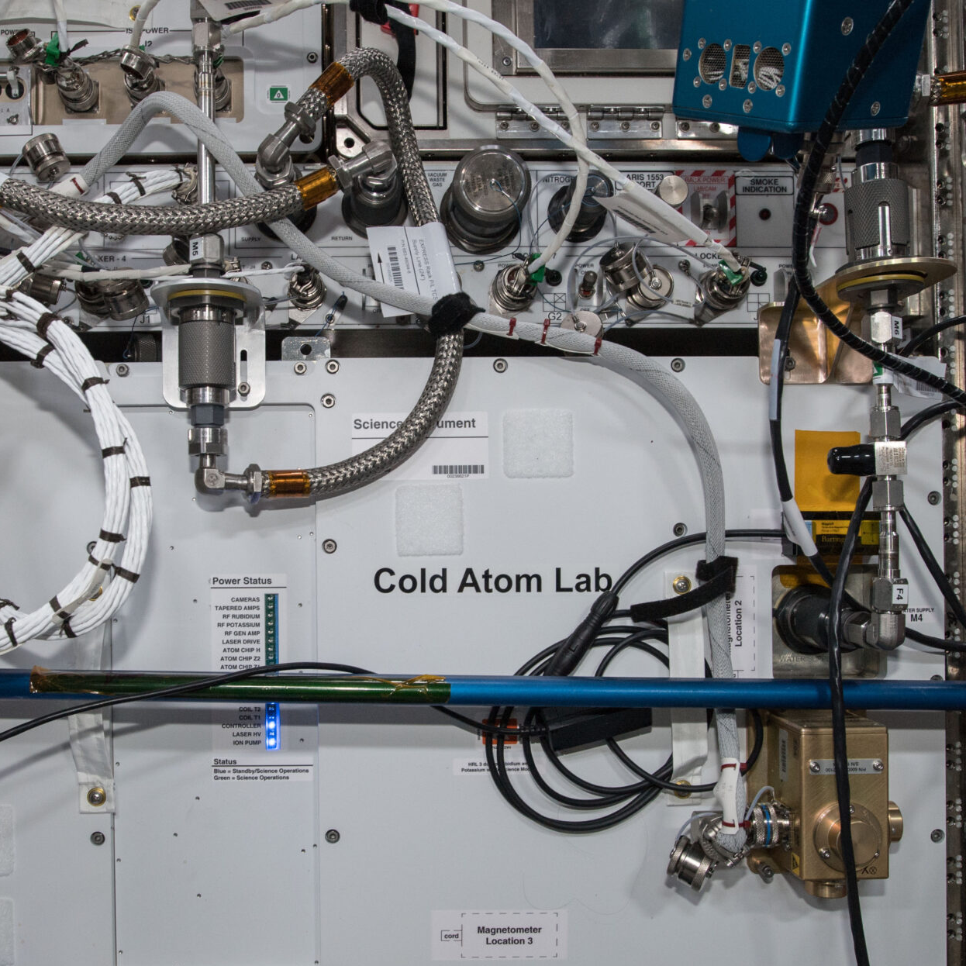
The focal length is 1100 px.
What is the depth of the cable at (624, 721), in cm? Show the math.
Edge pixels: (494, 786), (736, 560)
Actual span ≈ 24.5 cm
Span in pixels = √((736 − 494)² + (786 − 560)²) = 331 px
Depth = focal length × actual span ÷ span in pixels = 1100 × 24.5 ÷ 331 = 81.4 cm
